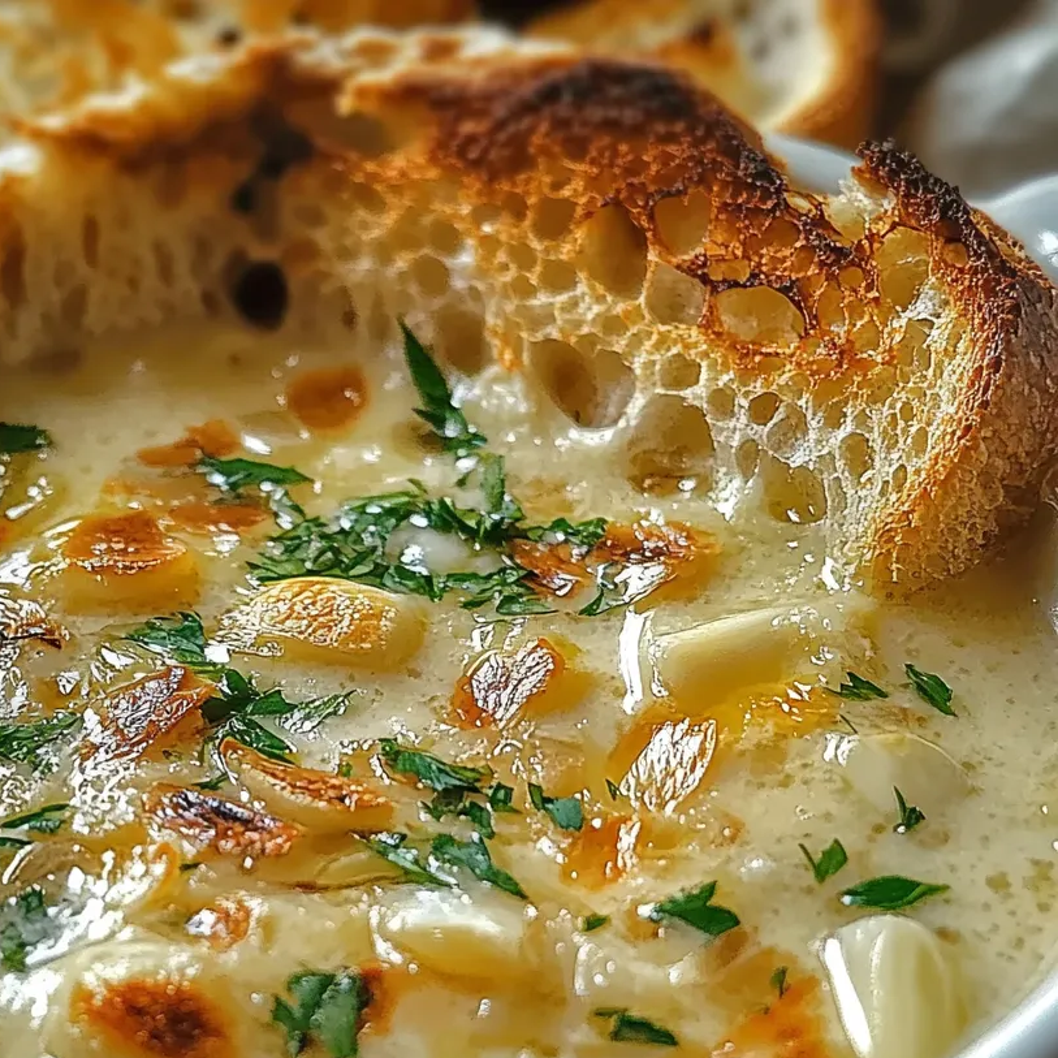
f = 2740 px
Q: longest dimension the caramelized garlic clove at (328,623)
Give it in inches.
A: 0.7 inches
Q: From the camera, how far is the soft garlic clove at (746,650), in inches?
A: 9.8 inches
